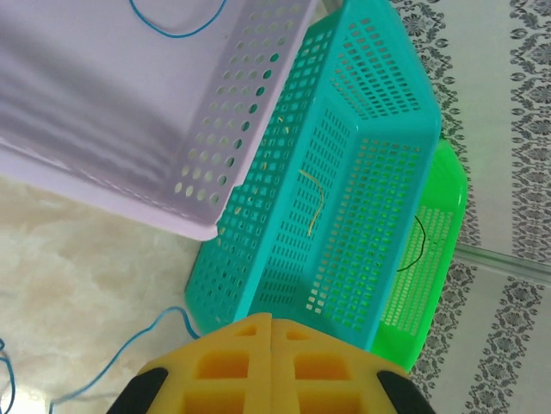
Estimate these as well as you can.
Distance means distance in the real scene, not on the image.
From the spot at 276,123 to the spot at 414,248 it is 48.9 cm.
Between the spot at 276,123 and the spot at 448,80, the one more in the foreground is the spot at 276,123.
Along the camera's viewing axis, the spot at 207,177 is 25.6 cm out.
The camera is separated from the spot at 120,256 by 27.5 cm.
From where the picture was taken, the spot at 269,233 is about 23.9 cm away.
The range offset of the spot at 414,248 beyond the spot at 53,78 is 44.7 cm.
